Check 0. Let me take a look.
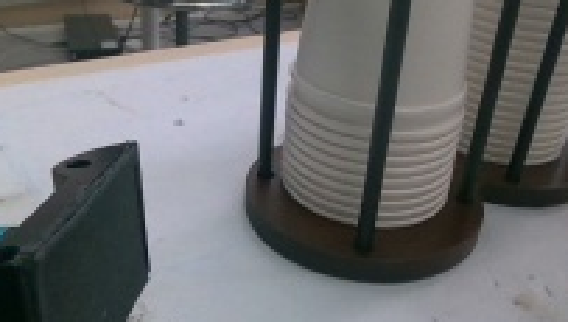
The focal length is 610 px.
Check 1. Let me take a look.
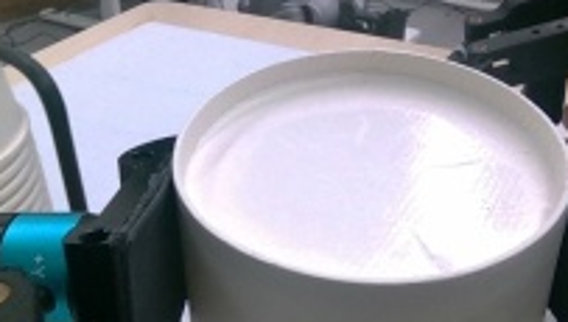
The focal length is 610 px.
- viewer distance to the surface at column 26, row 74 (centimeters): 21
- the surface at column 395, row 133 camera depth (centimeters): 10
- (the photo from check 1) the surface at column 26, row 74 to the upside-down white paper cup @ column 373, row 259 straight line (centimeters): 17
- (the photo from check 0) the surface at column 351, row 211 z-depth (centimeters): 25
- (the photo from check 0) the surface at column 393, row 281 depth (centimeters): 24
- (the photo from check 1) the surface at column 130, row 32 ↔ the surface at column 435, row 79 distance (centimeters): 53
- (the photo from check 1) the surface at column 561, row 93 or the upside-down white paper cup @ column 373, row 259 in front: upside-down white paper cup @ column 373, row 259
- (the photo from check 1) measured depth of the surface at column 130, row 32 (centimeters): 60
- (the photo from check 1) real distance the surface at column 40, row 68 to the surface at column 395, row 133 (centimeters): 15
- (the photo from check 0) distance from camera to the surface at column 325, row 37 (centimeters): 23
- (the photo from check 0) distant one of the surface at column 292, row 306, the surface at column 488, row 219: surface at column 488, row 219
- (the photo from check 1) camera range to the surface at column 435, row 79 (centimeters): 11
